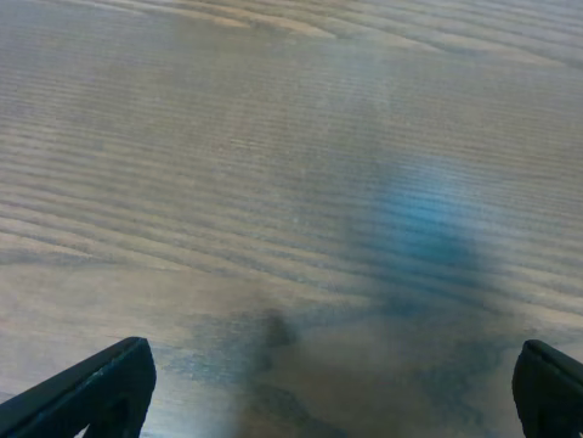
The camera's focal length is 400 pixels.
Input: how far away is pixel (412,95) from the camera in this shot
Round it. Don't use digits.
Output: Twenty-four centimetres
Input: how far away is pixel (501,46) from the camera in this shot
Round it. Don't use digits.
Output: Twenty-six centimetres
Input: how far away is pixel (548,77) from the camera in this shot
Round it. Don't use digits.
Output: Twenty-five centimetres
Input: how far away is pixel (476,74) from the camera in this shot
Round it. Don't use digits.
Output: Twenty-five centimetres
